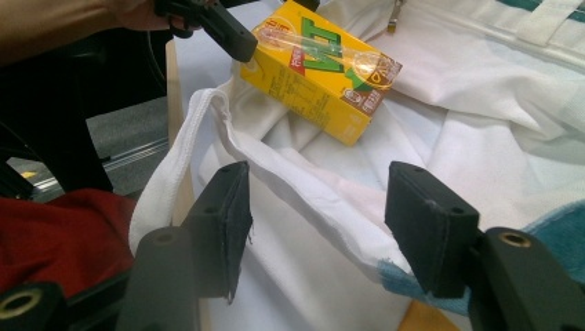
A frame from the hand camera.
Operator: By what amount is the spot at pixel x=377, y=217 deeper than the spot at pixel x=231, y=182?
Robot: I'd say 8.8cm.
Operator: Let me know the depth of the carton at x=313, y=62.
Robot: Estimated at 21.3cm.
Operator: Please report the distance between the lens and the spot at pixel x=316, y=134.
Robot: About 24.2cm.
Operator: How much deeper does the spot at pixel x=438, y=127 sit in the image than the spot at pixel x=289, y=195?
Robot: I'd say 10.0cm.
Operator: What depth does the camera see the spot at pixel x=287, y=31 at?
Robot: The depth is 22.4cm.
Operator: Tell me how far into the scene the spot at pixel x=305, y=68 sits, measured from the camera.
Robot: The depth is 21.0cm.
